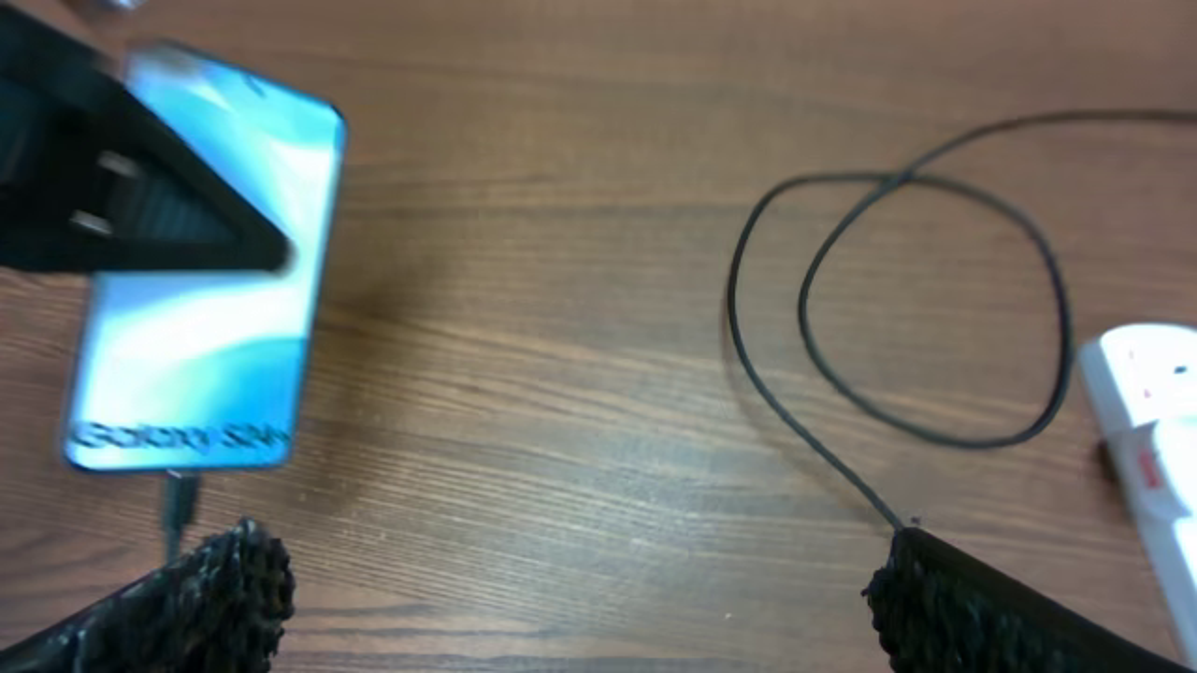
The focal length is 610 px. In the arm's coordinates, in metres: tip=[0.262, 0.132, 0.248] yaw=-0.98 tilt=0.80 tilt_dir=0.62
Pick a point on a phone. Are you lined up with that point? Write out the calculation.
Phone: pixel (193, 346)
Where the gripper would land if lowered straight down: (606, 563)
Offset right in the image: about -0.156 m
Offset up in the image: about 0.076 m
Image right, in the arm's axes = (cos(yaw), sin(yaw)) = (cos(-0.98), sin(-0.98)) = (0.557, -0.830)
Image up, in the arm's axes = (-sin(yaw), cos(yaw)) = (0.830, 0.557)
Move = offset right * image right + offset up * image up = -0.156 * (0.557, -0.830) + 0.076 * (0.830, 0.557) = (-0.024, 0.172) m
New position = tip + move = (0.262, 0.132) + (-0.024, 0.172) = (0.238, 0.304) m
Distance to move = sqrt((-0.024)^2 + 0.172^2) = 0.174 m
Lined up (within 0.02 m)? 0.174 >= 0.02, so no
